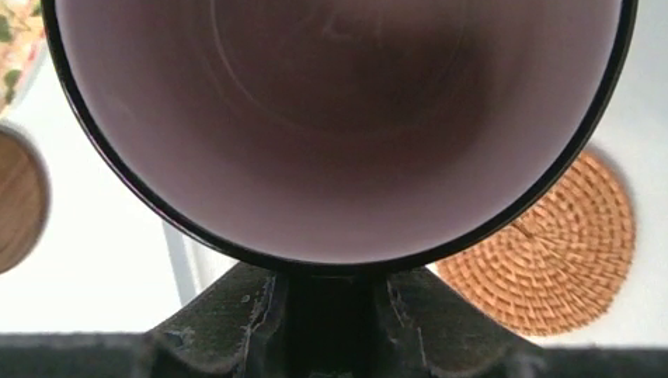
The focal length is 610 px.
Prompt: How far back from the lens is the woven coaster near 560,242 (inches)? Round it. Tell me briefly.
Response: It's 12 in away.

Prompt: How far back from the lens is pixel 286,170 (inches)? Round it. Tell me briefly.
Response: It's 5 in away.

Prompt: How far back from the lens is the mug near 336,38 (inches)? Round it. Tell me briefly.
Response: It's 5 in away.

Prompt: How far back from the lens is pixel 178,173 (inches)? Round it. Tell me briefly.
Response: It's 4 in away.

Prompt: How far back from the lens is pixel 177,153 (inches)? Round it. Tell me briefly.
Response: It's 4 in away.

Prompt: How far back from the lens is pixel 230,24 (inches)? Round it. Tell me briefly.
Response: It's 5 in away.

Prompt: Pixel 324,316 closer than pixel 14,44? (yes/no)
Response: yes

